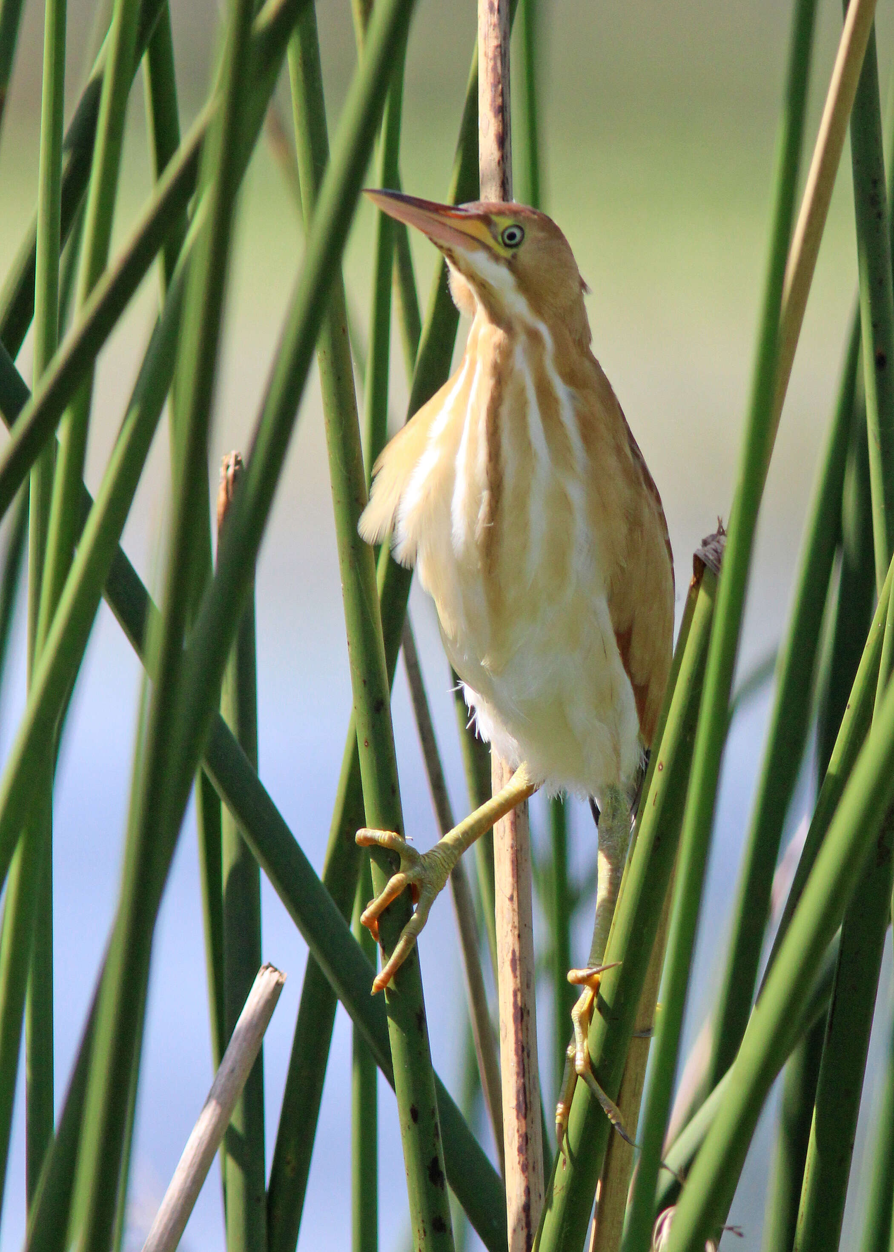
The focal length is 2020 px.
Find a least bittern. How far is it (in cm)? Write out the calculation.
Position in the image: (530, 552)
Opposite edges: (500, 207), (560, 1138)
Size in the image = √((560 - 500)² + (1138 - 207)²) = 933 px
Real size ≈ 31.5 cm
Depth = focal length · real size / size in the image = 2020 · 31.5 / 933 = 68.2 cm
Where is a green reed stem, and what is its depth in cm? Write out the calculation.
Position in the image: (368, 675)
Opposite edges: (298, 27), (430, 1244)
Size in the image = √((430 - 298)² + (1244 - 27)²) = 1224 px
Real size ≈ 32.2 cm
Depth = focal length · real size / size in the image = 2020 · 32.2 / 1224 = 53.1 cm
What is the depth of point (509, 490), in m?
0.670
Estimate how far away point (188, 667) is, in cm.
42.6
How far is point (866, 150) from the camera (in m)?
0.555
